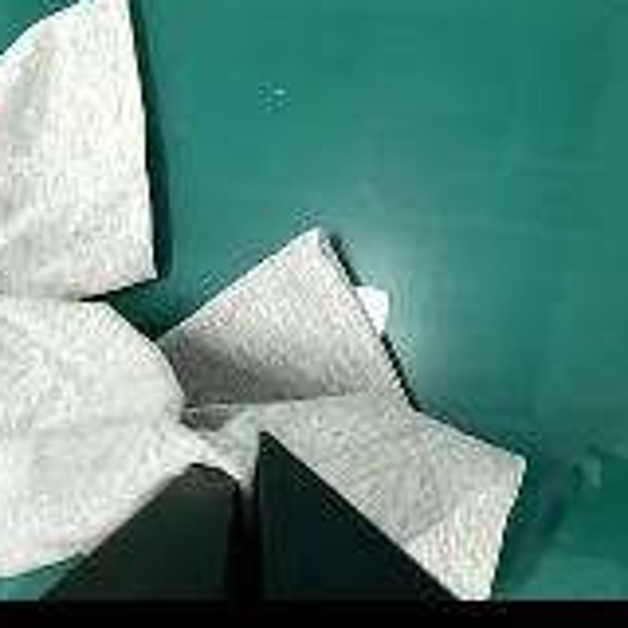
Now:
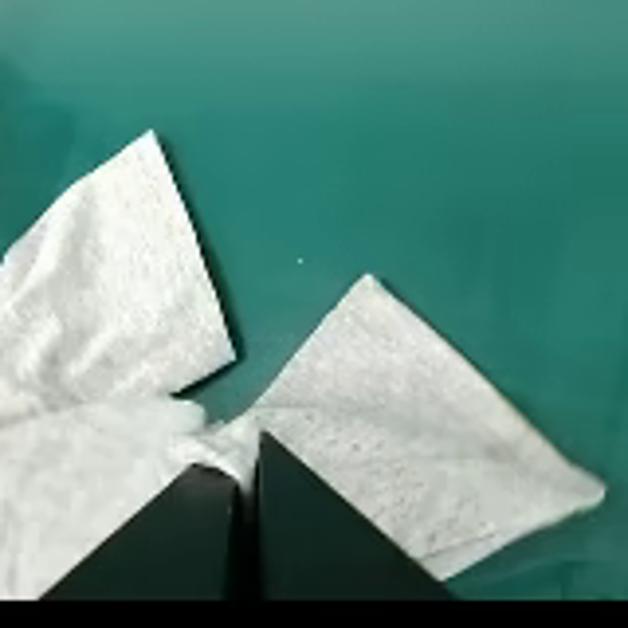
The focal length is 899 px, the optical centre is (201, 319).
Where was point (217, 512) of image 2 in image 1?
on the gripper
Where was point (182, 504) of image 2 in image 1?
on the gripper
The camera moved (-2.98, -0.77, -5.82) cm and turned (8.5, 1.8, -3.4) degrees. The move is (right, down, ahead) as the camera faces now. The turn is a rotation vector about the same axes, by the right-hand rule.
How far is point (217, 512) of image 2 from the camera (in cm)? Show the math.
Same point in image 1: it moves with the camera, so can't triangulate
Estimated depth: about 13.0 cm
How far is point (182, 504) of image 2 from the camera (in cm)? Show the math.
Same point in image 1: it moves with the camera, so can't triangulate
Estimated depth: about 13.2 cm
